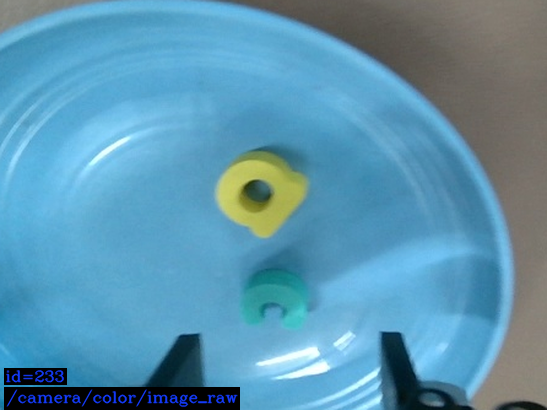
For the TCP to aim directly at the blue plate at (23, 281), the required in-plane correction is 0.097 m to the left and 0.024 m up.
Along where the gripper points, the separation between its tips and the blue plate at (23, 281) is 0.007 m.
